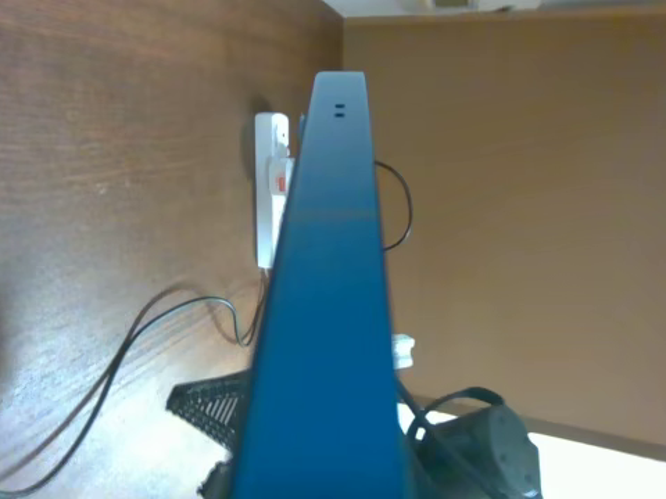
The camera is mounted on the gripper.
Does the spot at (50, 140) lie farther from the camera than the spot at (537, 97)? -> no
Which is closer to where the photo was taken from, the spot at (600, 193) or the spot at (224, 218)? -> the spot at (224, 218)
At what distance from the camera does the spot at (182, 289) appear? -> 45.8 centimetres
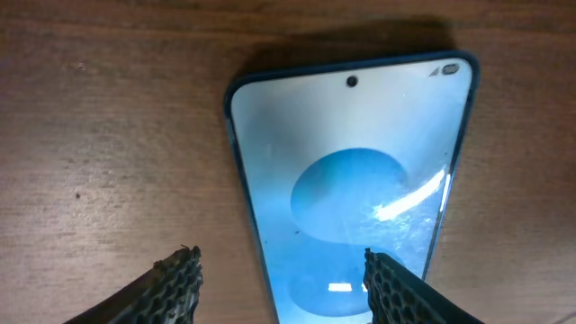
Does the spot at (40, 241) lie farther from the camera than the spot at (185, 87)? -> yes
At what distance from the camera does the spot at (465, 123) appear? -> 10.2 centimetres
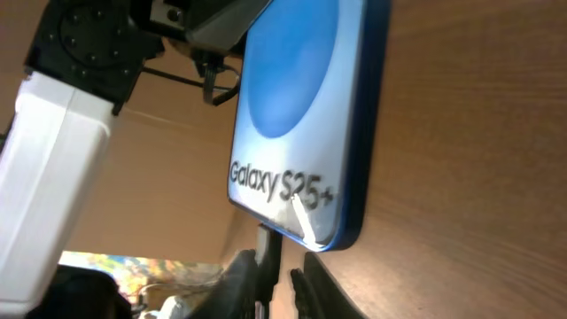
Does the spot at (246, 202) lie farther from the camera than the spot at (430, 242)? -> no
At what distance from the camera does the spot at (399, 38) appear? -> 44.4 centimetres
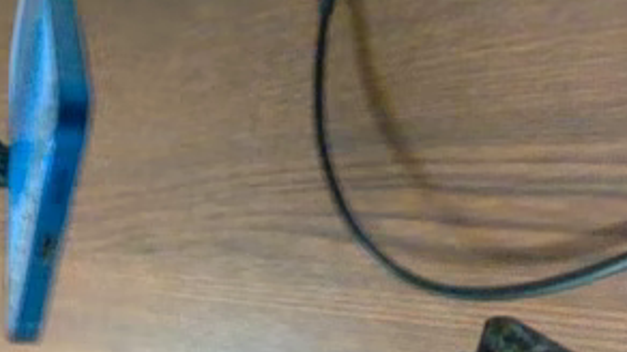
Does the spot at (52, 97) lie farther from the camera than the spot at (363, 254)? -> no
At what distance from the camera does the spot at (520, 80) appear? -> 25.5 centimetres
